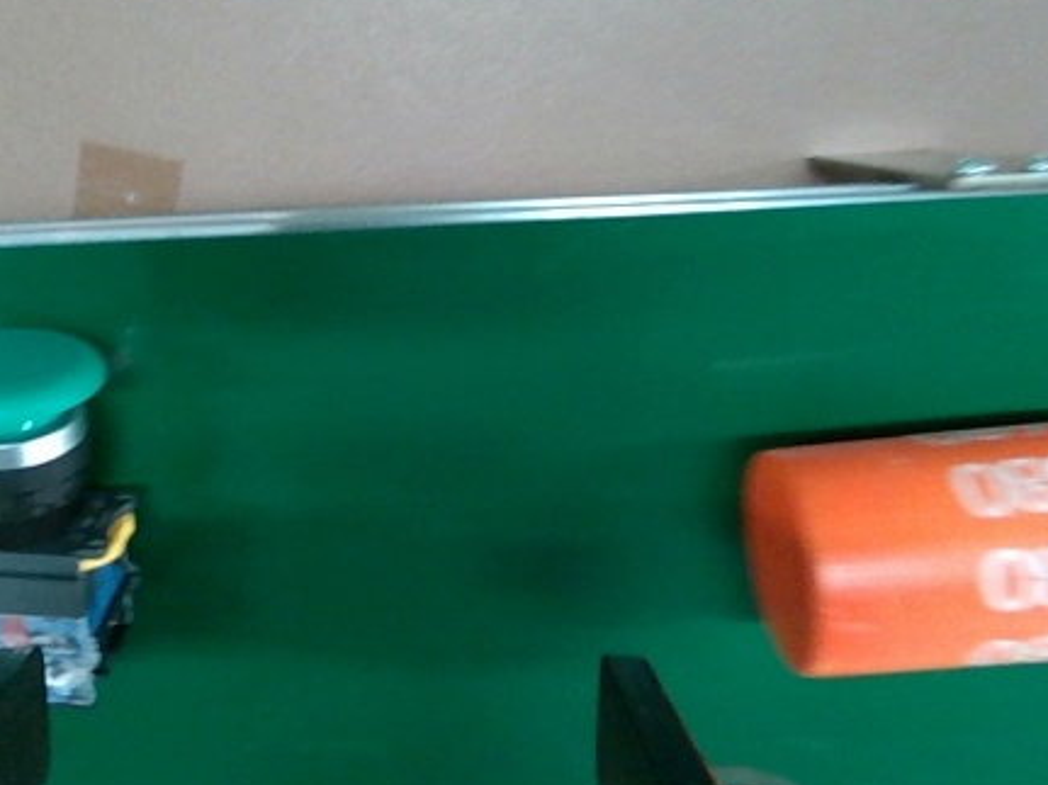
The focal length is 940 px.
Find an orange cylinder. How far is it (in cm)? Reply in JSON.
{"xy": [1005, 545], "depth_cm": 17.6}
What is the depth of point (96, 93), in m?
0.258
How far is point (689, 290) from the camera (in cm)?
19.4
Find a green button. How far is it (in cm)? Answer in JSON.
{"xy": [6, 382], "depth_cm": 18.7}
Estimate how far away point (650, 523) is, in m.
0.208
